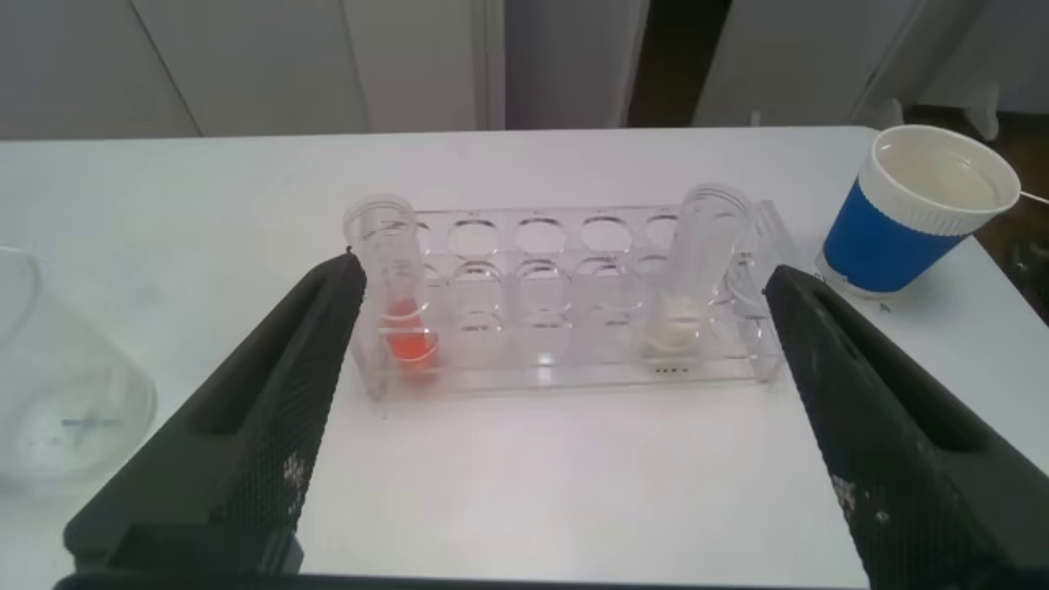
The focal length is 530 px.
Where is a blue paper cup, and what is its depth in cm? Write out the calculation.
Pixel: (912, 171)
Endpoints: (868, 156), (942, 254)
Apparent size = sqrt((942 - 868)^2 + (254 - 156)^2) = 123 px
Real size: about 7.2 cm
Distance = focal length * real size / apparent size = 530 * 7.2 / 123 = 31.0 cm
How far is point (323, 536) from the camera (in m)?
0.255
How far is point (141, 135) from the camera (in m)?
1.185
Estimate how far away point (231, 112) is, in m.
1.191
